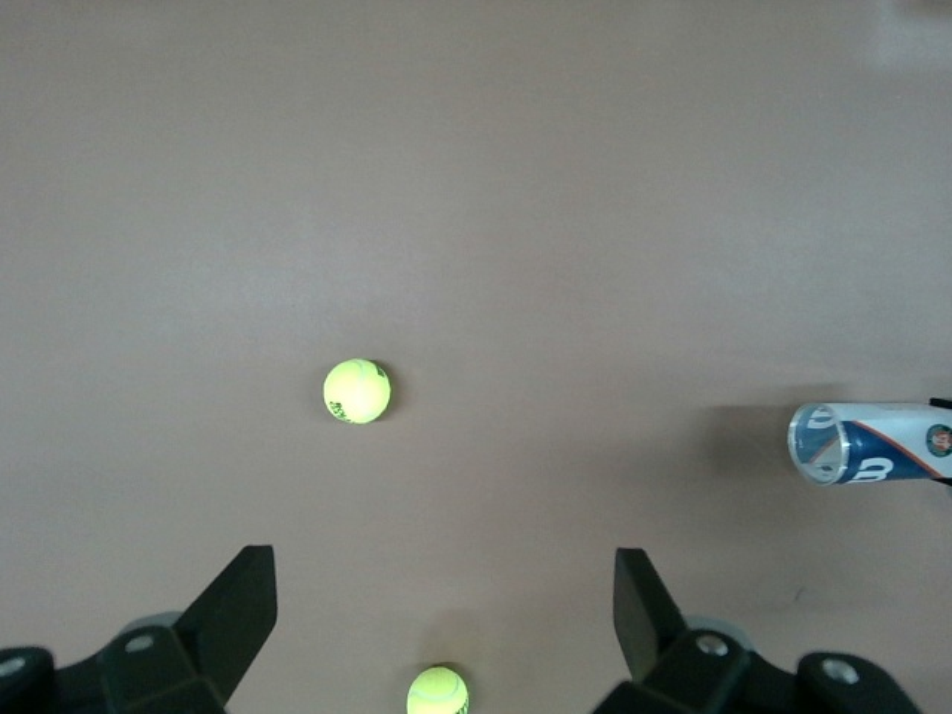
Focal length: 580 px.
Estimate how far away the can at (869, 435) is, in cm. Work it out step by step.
Physical size ≈ 7.7 cm
Endpoints: (869, 403), (869, 481)
Size in the image = 481 - 403 = 78 px
Depth = focal length · physical size / size in the image = 580 · 7.7 / 78 = 57.3 cm
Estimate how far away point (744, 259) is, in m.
0.623
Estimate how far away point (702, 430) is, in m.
0.637
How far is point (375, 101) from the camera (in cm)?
61.5
